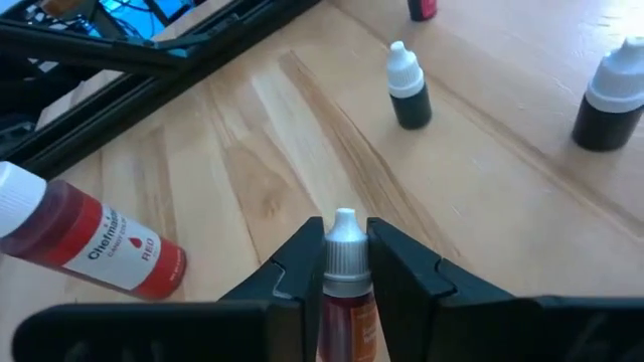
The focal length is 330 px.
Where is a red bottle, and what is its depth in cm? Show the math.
Pixel: (63, 231)
Edges: (72, 275), (97, 201)
Span in the image = √((97 − 72)² + (275 − 201)²) = 78 px
Real span ≈ 3.3 cm
Distance = focal length × real span / span in the image = 330 × 3.3 / 78 = 14.0 cm
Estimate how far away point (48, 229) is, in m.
0.128
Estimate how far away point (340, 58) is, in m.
0.245
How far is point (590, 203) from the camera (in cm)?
12.7
